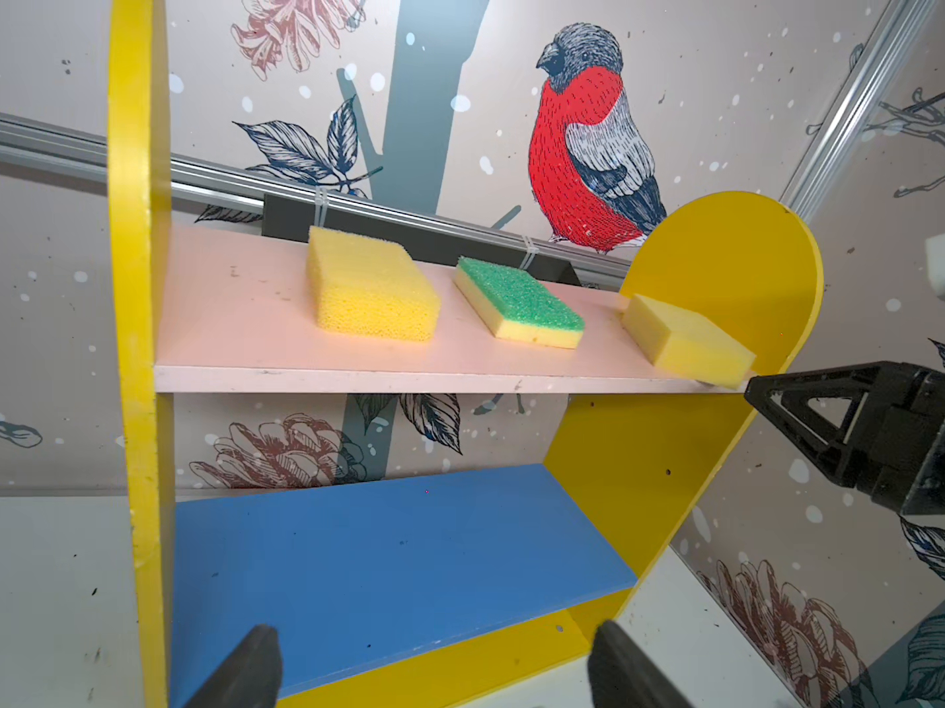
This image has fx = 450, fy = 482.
Operator: Suppose someone pokes the yellow foam sponge block near x=682, y=342 so it slides right in the picture; does it go away from the centre or toward the centre of the frame?
Robot: away from the centre
Operator: If we keep only the pixel columns to the left of the yellow foam sponge block near x=682, y=342's center, is the green-topped sponge near x=520, y=309's center kept?
Robot: yes
